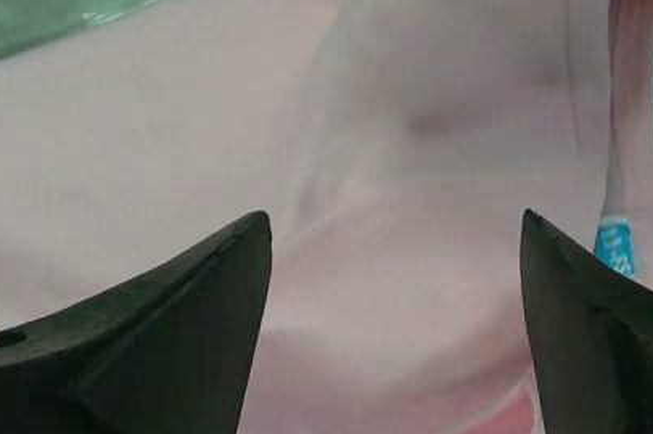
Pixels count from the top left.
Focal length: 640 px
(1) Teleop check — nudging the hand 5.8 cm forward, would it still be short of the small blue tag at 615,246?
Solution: No.
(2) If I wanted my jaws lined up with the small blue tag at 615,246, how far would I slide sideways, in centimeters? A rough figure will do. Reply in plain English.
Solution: Just about 7 cm to the right.
